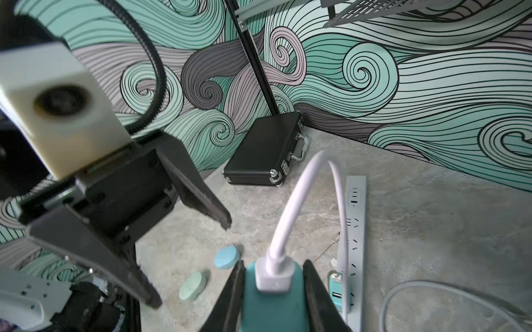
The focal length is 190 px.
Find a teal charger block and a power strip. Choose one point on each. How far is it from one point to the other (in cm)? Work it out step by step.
Teal charger block: pixel (272, 313), depth ≈ 6.9 cm
Power strip: pixel (355, 183), depth ≈ 43.2 cm
Offset in the image plane ≈ 19.5 cm
Depth offset = 43.2 - 6.9 = 36.3 cm
Total distance = √(offset in the image plane² + depth offset²) = √(19.5² + 36.3²) = 41.2 cm
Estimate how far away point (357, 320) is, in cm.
27.6
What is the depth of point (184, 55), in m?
0.606
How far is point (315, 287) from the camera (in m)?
0.074
